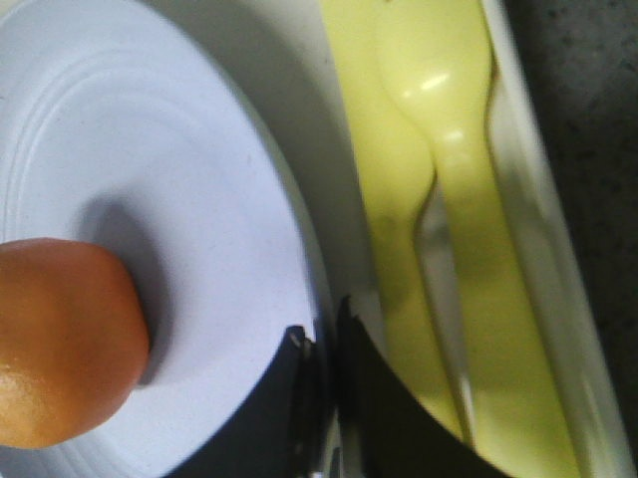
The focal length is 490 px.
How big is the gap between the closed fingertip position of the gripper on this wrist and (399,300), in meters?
0.03

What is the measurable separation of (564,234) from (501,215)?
0.01m

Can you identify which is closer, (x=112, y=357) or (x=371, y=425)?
(x=371, y=425)

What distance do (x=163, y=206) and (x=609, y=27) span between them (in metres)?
0.14

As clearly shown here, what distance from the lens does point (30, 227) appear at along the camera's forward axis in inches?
8.78

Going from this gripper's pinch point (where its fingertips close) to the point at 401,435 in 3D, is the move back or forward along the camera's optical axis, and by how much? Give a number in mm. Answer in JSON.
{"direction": "back", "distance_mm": 47}

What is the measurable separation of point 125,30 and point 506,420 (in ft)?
0.52

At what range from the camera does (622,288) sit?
4.07 inches

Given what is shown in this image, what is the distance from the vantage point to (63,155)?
0.658 ft

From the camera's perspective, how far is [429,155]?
11.8 cm

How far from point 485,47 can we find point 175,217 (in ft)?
0.37

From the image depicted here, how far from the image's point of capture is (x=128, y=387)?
17.4cm

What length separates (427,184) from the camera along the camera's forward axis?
0.391 feet

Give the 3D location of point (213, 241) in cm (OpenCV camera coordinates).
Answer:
(-3.3, 0.5, 16.0)

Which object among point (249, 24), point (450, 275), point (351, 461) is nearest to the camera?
point (351, 461)

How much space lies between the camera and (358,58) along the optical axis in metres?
0.13

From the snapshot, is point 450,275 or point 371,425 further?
point 450,275

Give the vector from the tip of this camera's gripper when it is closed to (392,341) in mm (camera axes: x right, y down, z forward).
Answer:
(17, -2, 12)

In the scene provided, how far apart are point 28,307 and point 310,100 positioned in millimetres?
105

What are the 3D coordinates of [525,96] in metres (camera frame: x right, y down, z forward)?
(0.043, -0.027, 0.102)

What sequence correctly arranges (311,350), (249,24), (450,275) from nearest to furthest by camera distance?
(311,350) < (450,275) < (249,24)

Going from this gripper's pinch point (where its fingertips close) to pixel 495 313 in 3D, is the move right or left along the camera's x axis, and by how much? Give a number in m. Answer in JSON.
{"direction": "right", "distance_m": 0.038}

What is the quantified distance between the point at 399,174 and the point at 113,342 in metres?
0.11

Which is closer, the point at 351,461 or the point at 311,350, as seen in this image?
the point at 351,461

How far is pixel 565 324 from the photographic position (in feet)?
0.34

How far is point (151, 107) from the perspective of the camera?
0.17 m

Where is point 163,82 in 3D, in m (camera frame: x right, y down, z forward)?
(-0.049, -0.047, 0.159)
